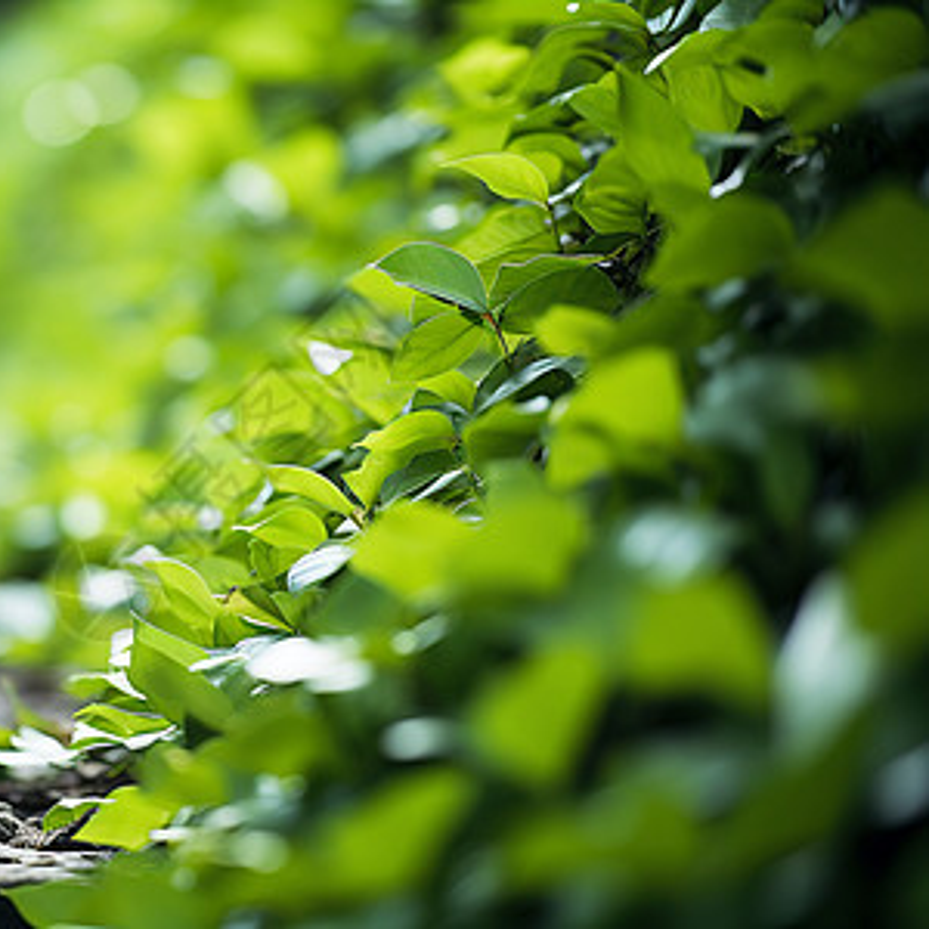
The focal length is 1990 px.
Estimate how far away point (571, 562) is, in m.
0.58
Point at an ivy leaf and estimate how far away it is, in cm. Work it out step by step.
Location: (723, 243)
Endpoints: (648, 274), (788, 218)
Span in the image = √((788 - 648)² + (274 - 218)²) = 151 px
Physical span ≈ 4.8 cm
Distance from the camera = focal length · physical span / span in the image = 1990 · 4.8 / 151 = 63.3 cm
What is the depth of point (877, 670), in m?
0.53
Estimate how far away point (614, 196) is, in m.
0.81
